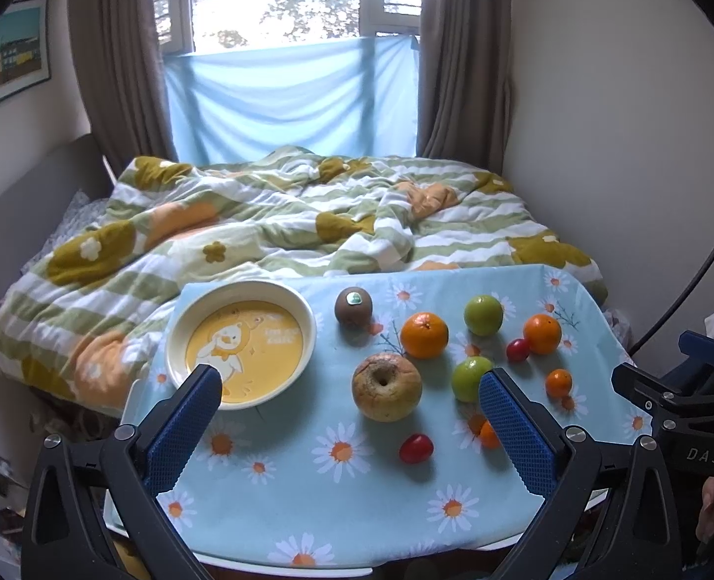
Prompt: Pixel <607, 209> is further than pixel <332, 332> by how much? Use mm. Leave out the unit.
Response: 303

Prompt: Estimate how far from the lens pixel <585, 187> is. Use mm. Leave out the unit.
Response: 795

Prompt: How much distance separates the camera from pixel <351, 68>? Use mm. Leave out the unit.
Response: 1220

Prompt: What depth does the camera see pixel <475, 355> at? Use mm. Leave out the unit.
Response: 373

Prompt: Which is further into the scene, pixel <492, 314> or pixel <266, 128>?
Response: pixel <266, 128>

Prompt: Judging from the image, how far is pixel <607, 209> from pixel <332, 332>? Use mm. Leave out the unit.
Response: 947

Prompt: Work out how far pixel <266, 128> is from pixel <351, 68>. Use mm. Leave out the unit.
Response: 539

